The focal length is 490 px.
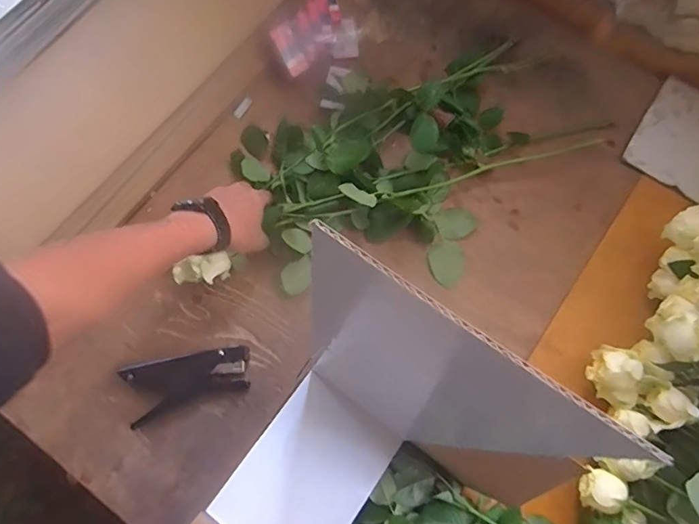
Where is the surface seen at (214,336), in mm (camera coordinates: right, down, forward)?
(-171, 94, 628)

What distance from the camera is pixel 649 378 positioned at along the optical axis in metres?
0.57

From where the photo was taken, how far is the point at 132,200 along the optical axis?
2.156ft

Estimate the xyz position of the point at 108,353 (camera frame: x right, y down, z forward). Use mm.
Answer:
(-296, 112, 609)

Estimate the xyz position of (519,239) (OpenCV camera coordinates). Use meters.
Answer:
(0.228, -0.031, 0.668)

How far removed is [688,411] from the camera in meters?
0.54

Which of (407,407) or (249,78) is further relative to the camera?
(249,78)

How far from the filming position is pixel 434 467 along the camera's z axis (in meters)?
0.53

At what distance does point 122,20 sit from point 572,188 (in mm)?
689

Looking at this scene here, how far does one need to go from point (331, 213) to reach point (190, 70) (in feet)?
1.04

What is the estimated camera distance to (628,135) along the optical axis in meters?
0.71

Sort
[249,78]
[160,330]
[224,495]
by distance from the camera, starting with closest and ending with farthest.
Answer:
[224,495]
[160,330]
[249,78]

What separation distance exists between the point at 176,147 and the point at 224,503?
0.45 metres

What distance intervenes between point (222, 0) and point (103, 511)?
1.29 metres

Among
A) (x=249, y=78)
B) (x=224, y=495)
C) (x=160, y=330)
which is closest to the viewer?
(x=224, y=495)

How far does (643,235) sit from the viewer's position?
65.9cm

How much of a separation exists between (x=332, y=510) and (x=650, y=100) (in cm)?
70.0

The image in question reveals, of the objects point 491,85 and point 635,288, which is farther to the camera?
point 491,85

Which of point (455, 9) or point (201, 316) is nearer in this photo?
point (201, 316)

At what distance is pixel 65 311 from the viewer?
379mm

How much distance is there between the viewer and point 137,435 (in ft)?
1.93

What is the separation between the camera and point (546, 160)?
0.69 m

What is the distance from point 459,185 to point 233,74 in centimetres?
35.5
